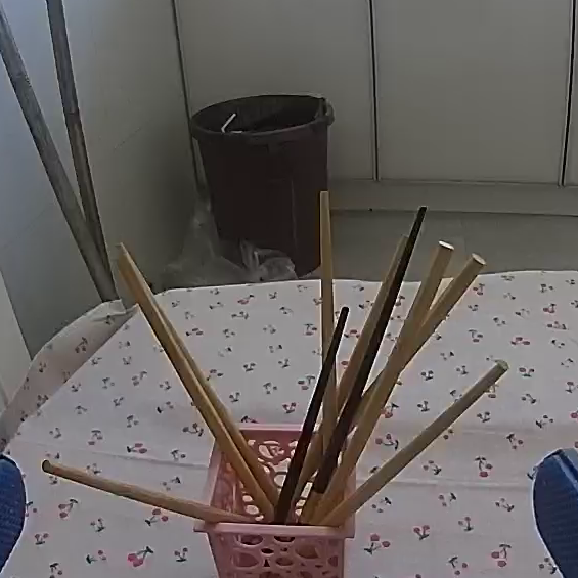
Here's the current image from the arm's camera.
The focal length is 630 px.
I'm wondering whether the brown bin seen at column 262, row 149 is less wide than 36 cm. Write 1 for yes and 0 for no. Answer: 1
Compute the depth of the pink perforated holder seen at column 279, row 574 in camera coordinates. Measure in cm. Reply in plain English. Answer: Maybe 30.7 cm.
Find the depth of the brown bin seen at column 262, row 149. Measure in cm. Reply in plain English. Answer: Maybe 101.8 cm.
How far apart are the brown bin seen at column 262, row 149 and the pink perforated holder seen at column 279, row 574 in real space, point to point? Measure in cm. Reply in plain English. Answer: I'd say 80.3 cm.
